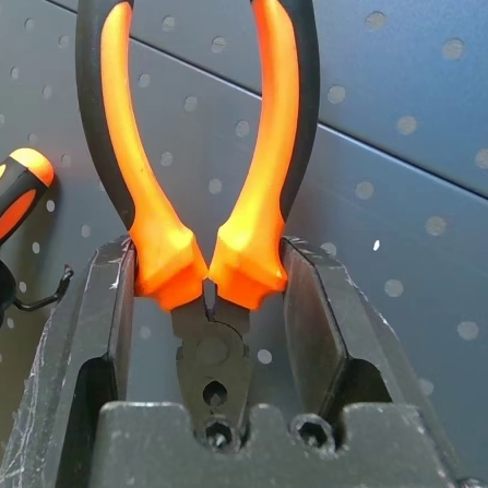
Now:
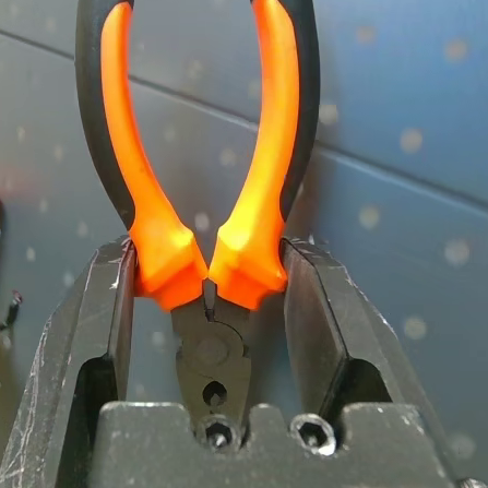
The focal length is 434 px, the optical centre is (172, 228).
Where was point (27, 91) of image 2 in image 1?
hidden
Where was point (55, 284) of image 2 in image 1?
hidden
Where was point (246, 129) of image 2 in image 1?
hidden
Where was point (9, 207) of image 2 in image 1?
[65, 184]
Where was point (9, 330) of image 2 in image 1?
[57, 302]
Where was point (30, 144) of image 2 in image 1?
hidden
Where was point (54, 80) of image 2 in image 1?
hidden
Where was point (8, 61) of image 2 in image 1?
[74, 38]
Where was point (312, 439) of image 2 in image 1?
on the gripper
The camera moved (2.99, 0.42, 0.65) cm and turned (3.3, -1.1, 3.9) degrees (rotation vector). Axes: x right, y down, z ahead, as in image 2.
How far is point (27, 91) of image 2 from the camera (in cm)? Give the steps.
Match in image 1: hidden, so can't triangulate
Depth by eye ≈ 20.0 cm
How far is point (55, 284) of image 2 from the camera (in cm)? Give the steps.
Match in image 1: hidden, so can't triangulate
Depth by eye ≈ 20.0 cm
